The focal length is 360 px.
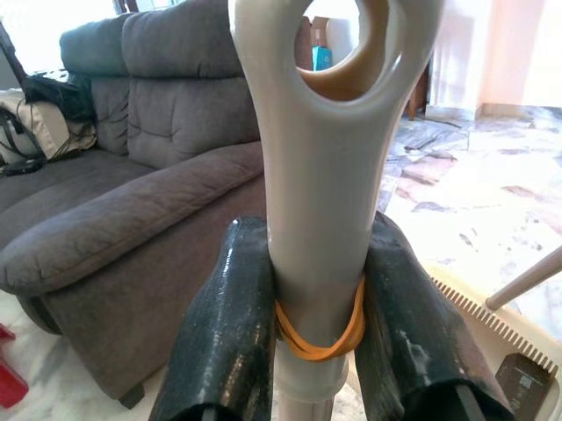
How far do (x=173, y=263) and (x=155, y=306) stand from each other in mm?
111

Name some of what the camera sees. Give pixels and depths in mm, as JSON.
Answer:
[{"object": "dustpan", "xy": [519, 360], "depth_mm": 431}]

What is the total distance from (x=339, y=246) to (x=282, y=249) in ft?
0.04

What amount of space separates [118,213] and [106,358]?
1.104ft

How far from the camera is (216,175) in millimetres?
892

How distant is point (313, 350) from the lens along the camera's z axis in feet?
0.24

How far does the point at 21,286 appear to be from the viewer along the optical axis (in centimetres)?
68.1

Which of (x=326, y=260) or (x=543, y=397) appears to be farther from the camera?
(x=543, y=397)

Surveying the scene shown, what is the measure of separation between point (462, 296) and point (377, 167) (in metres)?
0.50

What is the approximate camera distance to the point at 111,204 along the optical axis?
2.681ft

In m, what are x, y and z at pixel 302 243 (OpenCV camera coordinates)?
(0.003, 0.006, 0.064)

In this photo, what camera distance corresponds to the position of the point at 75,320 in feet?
2.50

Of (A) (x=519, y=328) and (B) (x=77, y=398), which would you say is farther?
(B) (x=77, y=398)

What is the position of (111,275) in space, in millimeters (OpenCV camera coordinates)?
(-372, 145, 777)

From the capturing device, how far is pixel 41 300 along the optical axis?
732mm

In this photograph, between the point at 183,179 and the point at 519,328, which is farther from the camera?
the point at 183,179

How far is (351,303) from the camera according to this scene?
0.07 metres

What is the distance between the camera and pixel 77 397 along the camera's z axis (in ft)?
3.29
